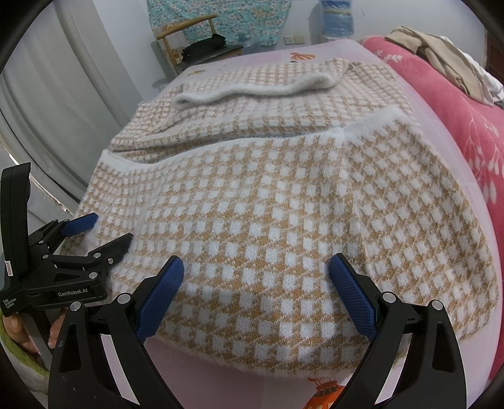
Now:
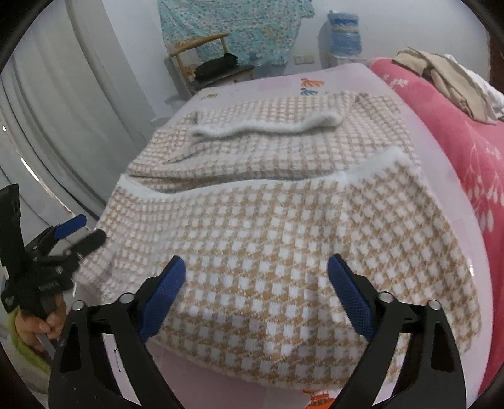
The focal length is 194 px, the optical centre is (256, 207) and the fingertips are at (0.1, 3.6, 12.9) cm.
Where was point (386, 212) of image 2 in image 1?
[389, 170]
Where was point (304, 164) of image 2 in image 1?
[297, 120]
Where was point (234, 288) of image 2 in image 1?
[221, 256]
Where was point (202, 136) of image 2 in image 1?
[187, 103]
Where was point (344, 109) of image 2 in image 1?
[337, 73]
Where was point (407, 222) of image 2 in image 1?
[413, 181]
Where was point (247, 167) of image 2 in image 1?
[234, 125]
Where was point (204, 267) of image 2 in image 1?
[187, 235]
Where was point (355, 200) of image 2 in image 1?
[354, 158]
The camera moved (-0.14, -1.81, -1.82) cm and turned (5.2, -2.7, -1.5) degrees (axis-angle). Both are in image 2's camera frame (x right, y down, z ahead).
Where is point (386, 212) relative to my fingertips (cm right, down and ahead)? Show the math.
In image 1: (389, 170)
Lens distortion: too large to triangulate
Depth ≈ 13.2 cm
Right of the camera ≈ 10.5 cm
Down from the camera ≈ 0.4 cm
Offset = (right, down, depth) - fingertips = (10.5, 0.4, 13.2) - (0.1, 3.6, 12.9) = (10.4, -3.2, 0.3) cm
Between the fingers? no
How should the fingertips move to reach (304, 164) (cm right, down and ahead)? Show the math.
In image 1: (297, 120)
Lens distortion: too large to triangulate
Depth ≈ 17.1 cm
Right of the camera ≈ 4.4 cm
Down from the camera ≈ -3.9 cm
Offset = (right, down, depth) - fingertips = (4.4, -3.9, 17.1) - (0.1, 3.6, 12.9) = (4.3, -7.5, 4.2) cm
Between the fingers? no
